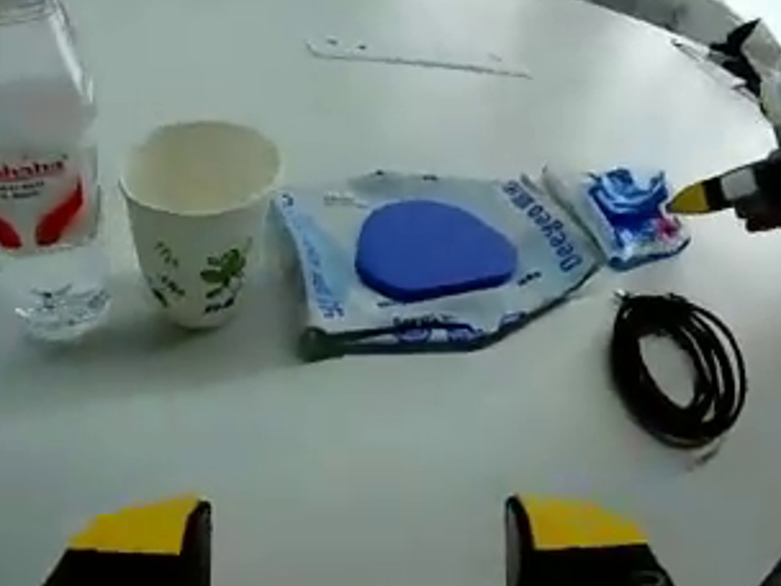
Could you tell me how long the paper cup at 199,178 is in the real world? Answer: I'd put the paper cup at 199,178 at 8.8 centimeters.
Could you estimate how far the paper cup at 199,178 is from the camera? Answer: About 24.5 centimeters from the camera.
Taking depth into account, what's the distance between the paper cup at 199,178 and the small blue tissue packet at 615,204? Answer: Looks like 32.8 centimeters.
